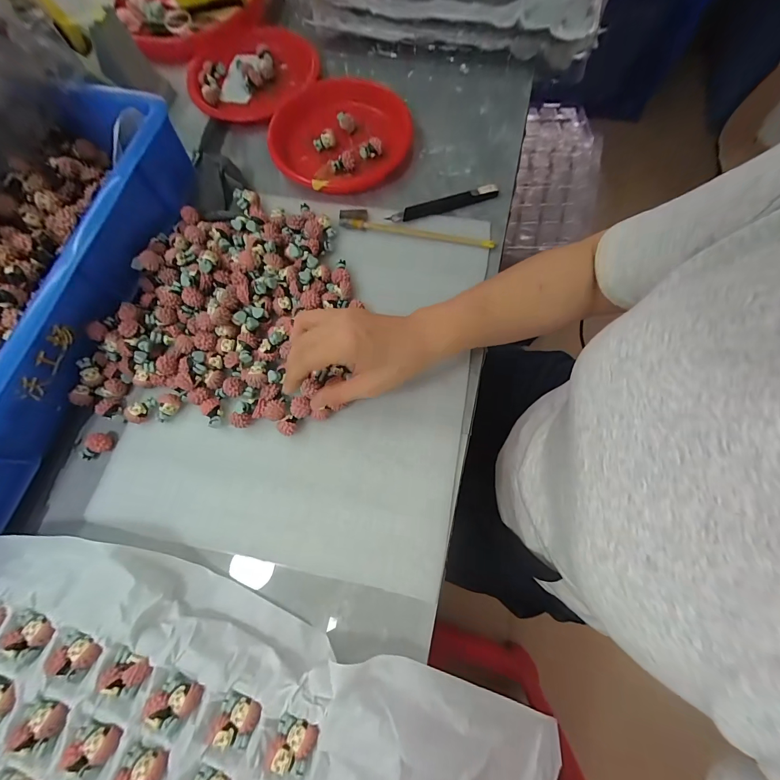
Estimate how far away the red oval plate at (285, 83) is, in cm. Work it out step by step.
Opposite edges: (186, 72), (321, 72)
Actual span ≈ 18.7 cm
Span in the image = 321 − 186 = 135 px
Focal length ≈ 340 px
Depth = focal length × actual span / span in the image = 340 × 18.7 / 135 = 47.1 cm
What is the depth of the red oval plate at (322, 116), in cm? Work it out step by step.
Opposite edges: (267, 136), (414, 136)
Actual span ≈ 18.4 cm
Span in the image = 414 − 267 = 147 px
Depth = focal length × actual span / span in the image = 340 × 18.4 / 147 = 42.6 cm
